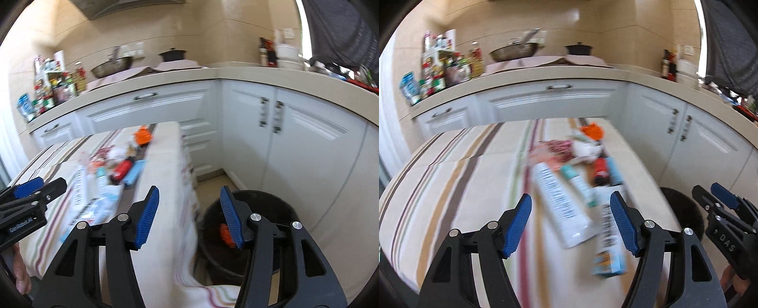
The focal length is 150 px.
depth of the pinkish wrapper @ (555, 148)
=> 28.2cm
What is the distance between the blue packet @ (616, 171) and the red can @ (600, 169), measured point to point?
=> 3.4cm
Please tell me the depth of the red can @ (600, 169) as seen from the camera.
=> 23.3cm
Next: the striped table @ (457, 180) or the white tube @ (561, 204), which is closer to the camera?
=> The white tube
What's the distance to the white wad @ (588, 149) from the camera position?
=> 25.6cm
